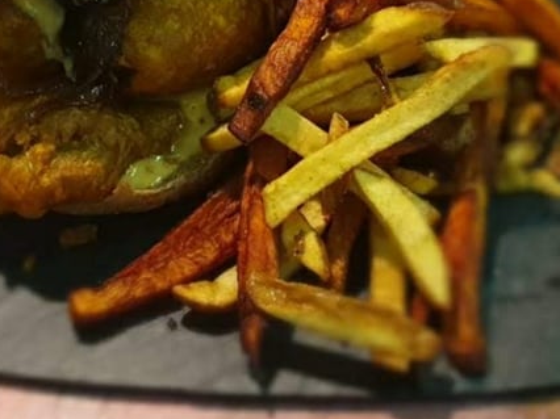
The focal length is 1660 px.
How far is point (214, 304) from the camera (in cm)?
47.8
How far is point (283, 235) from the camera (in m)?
0.49
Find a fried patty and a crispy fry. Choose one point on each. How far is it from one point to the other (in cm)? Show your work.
Fried patty: pixel (143, 42), depth ≈ 46.8 cm
Crispy fry: pixel (471, 241), depth ≈ 49.3 cm
Offset in the image plane ≈ 11.3 cm
Depth offset = 49.3 − 46.8 = 2.5 cm
Total distance = √(offset in the image plane² + depth offset²) = √(11.3² + 2.5²) = 11.6 cm
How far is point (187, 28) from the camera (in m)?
0.47
